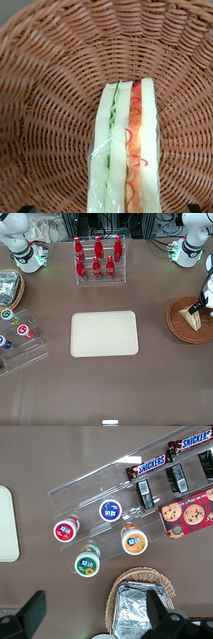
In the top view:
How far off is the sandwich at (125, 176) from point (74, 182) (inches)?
4.5 in

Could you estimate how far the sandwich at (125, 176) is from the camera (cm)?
17.6 cm

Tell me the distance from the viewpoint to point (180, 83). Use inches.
9.8 in

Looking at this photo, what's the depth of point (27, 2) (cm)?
28.2 cm

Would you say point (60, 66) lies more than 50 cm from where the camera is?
no

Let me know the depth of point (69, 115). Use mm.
272 mm

